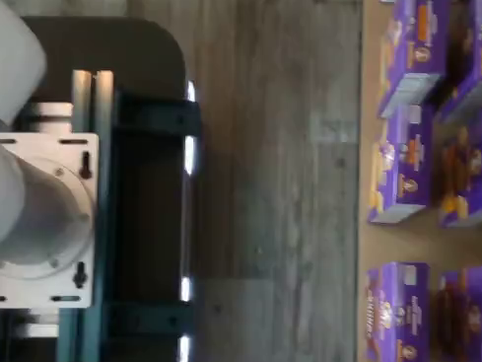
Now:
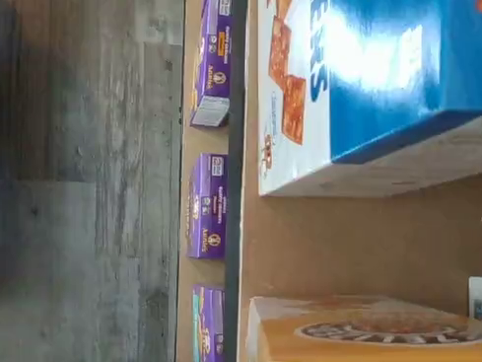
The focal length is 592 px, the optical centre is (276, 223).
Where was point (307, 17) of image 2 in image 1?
out of view
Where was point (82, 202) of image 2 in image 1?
[260, 299]
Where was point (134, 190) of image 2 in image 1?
[309, 286]
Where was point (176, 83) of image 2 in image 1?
[349, 180]
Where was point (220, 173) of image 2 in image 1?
[413, 282]
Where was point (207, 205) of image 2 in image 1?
[401, 315]
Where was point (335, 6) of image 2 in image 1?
out of view
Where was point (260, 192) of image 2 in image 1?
out of view
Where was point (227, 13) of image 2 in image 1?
[416, 122]
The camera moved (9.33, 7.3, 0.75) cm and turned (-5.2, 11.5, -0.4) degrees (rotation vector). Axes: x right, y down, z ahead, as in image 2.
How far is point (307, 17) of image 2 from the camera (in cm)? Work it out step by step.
In image 1: out of view, so can't triangulate
Depth by eye ≈ 23.0 cm
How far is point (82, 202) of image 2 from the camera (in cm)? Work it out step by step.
In image 1: (260, 299)
Lens distortion: small
With the camera's turn undone = (260, 299) rotated by (5.2, -11.5, 0.4) degrees = (139, 245)
Disparity in x = 139 − 82 = 57 px
Pixels from centre = 139 − 276 = -137 px
Depth = (focal length × move right − pixels from centre × move ahead) ÷ disparity = (592 × 9.33 − (-137) × 0.75) ÷ 57 = (5523.36 − (-102.75)) ÷ 57 = 5626.11 ÷ 57 = 98.7 cm
